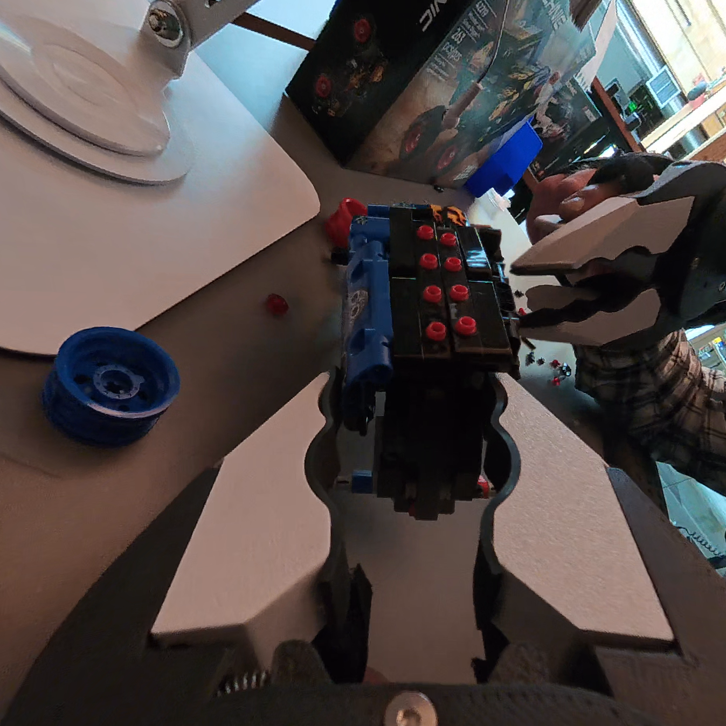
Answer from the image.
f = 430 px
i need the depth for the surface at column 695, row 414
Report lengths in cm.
The camera is 43.9 cm from the surface at column 695, row 414.

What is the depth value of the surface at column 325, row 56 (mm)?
Roughly 347 mm.

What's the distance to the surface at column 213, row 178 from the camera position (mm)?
Looks like 245 mm.

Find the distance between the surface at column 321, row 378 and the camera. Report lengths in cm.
Depth: 12.8 cm.

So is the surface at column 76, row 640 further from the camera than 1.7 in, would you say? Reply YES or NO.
YES

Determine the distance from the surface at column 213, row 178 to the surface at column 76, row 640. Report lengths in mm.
Best guess: 227 mm.

